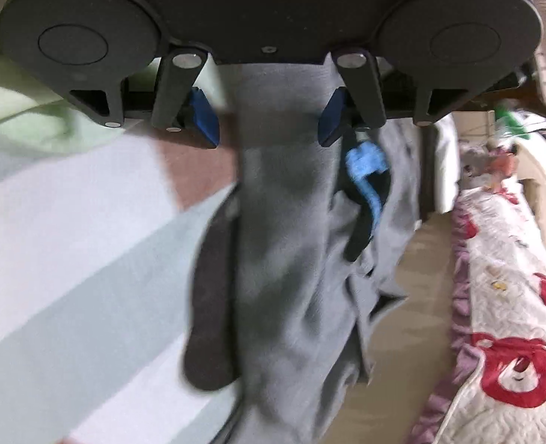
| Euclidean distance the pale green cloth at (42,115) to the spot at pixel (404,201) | 55.4 cm |
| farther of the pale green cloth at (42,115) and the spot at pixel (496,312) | the spot at pixel (496,312) |
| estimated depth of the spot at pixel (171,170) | 13.9 cm |
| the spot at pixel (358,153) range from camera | 32.3 cm |
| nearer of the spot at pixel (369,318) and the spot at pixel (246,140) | the spot at pixel (246,140) |
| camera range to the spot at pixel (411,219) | 52.6 cm |
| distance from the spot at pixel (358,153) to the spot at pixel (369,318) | 31.0 cm |
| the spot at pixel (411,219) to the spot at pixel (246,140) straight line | 46.9 cm |
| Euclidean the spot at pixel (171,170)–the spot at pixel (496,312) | 69.2 cm |
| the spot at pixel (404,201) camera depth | 50.3 cm |
